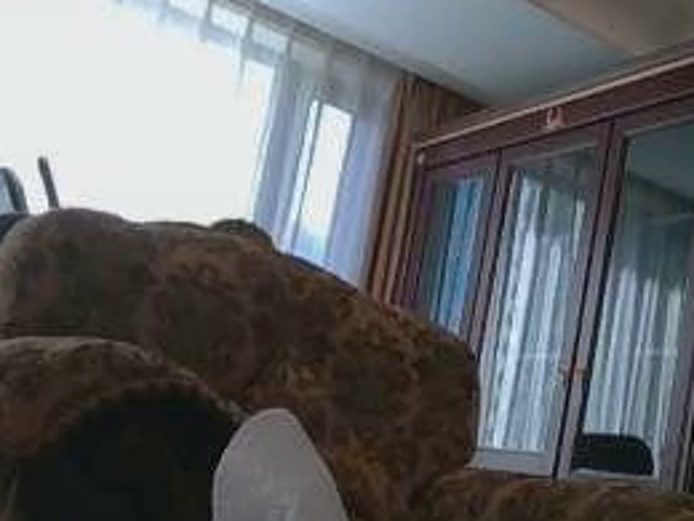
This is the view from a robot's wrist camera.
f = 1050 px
From the camera, how far is point (84, 321)? In m, please. Round it. Leave out the unit. Answer: 1.6
What's the camera's distance to point (292, 38)? In m, please. Round it. Leave out the unit. Answer: 4.2
Where along the depth axis is point (372, 129), counting from the camera? In m, please. Round it. Leave out the unit. Answer: 4.3
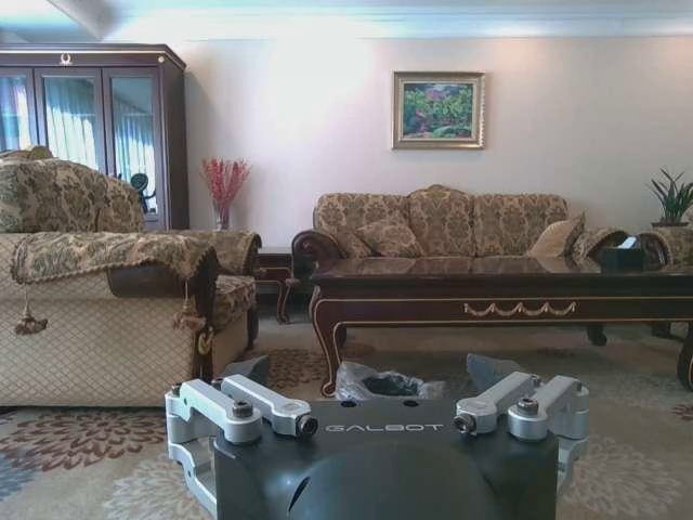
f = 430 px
From the camera, how far is the trash bin at (384, 384)? In m, please. Round it. Leave out the unit. Answer: 1.3
What's the camera's distance to the table at (498, 290)? In m, please. Round it. Leave out the unit. Answer: 1.7
Where along the depth axis is point (666, 472), counting from the camera? In m, please. Round it. Leave out the unit. Answer: 1.2
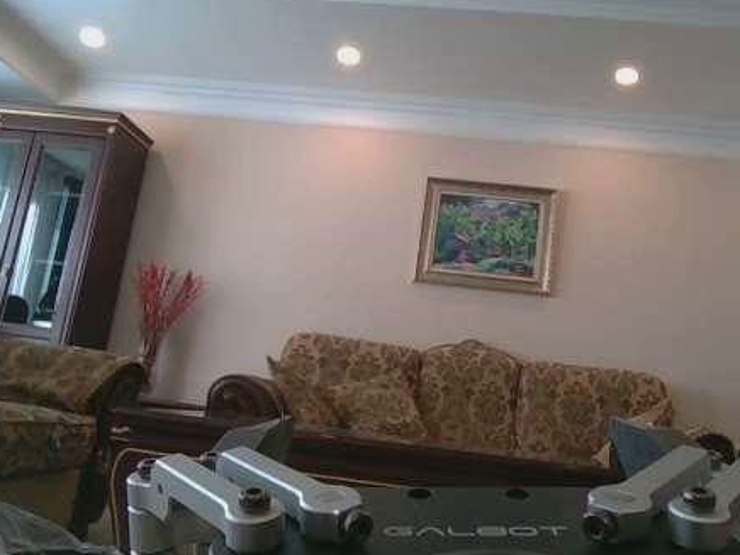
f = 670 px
From the camera, how far is point (246, 36)? In m, please. Round it. Leave out the unit. Answer: 3.8
What's the camera's distance to point (85, 437)? In m, please. Round it. Leave out the unit. Answer: 2.3
Where along the depth axis is point (128, 328), counting from the camera? In m, please. Round it. Leave out the unit. Answer: 4.1
